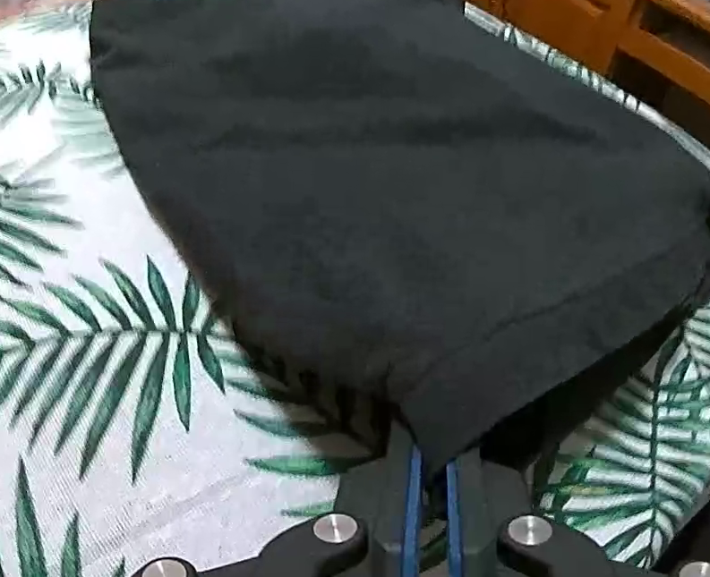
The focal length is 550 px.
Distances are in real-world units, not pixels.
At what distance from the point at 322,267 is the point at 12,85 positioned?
0.778 ft

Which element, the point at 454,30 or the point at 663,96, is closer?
the point at 454,30

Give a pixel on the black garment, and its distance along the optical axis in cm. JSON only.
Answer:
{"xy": [377, 186], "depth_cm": 18.7}

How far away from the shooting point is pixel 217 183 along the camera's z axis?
0.193m

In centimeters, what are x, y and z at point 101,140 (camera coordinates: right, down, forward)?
(-11.6, -6.5, 22.7)

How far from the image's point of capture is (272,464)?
0.465ft

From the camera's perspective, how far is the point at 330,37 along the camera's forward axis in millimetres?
237

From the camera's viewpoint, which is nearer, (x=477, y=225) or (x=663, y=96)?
(x=477, y=225)

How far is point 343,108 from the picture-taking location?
21.7 cm

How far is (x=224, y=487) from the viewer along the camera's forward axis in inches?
5.32

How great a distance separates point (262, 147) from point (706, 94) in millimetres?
1129

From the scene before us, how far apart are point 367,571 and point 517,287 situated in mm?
101

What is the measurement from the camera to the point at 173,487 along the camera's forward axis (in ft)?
0.436

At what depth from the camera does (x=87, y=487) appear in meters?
0.128

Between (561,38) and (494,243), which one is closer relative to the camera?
(494,243)

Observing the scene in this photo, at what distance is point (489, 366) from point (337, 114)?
127 mm

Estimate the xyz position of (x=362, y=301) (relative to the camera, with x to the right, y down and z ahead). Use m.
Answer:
(0.002, 0.003, 0.151)

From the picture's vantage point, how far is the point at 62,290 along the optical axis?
0.170m
